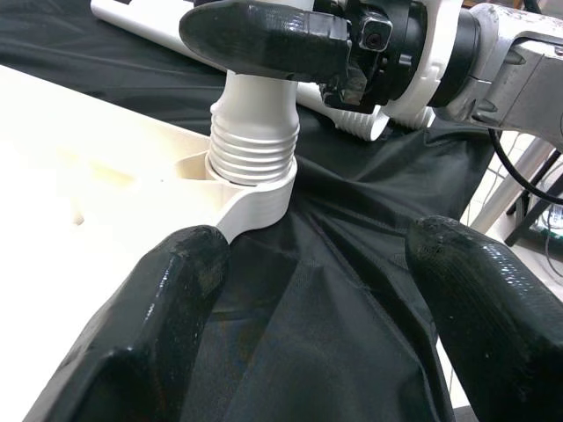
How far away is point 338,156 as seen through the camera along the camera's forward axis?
0.274 meters

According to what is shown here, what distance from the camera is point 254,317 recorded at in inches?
6.92

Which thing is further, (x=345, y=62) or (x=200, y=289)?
(x=345, y=62)

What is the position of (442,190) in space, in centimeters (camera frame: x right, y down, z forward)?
(11.6, -1.6, 26.2)

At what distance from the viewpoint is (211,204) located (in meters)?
0.192

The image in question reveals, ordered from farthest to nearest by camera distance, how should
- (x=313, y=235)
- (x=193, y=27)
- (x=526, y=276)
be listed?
(x=313, y=235)
(x=193, y=27)
(x=526, y=276)

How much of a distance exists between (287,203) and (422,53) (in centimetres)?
10.7

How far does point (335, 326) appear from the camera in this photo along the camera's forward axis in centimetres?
17.6

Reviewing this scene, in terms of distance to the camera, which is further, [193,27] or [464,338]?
[193,27]

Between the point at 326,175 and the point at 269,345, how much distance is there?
0.416 ft

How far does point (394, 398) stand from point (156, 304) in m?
0.141

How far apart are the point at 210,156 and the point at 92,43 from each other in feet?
0.843

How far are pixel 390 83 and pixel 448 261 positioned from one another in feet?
0.333

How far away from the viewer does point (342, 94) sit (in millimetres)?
161

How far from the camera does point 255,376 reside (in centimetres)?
15.6

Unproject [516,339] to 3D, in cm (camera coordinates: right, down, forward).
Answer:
(3.8, 2.1, 5.8)

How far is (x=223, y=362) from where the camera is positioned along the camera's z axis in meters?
0.159

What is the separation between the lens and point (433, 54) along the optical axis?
144mm

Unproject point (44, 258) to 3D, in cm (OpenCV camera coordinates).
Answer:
(-12.6, 2.4, 18.4)

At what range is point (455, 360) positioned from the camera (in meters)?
0.076

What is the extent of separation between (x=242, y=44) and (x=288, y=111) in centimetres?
5.2

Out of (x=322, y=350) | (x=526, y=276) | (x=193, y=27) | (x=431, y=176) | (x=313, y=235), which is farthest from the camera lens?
(x=431, y=176)

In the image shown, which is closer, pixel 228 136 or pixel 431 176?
pixel 228 136
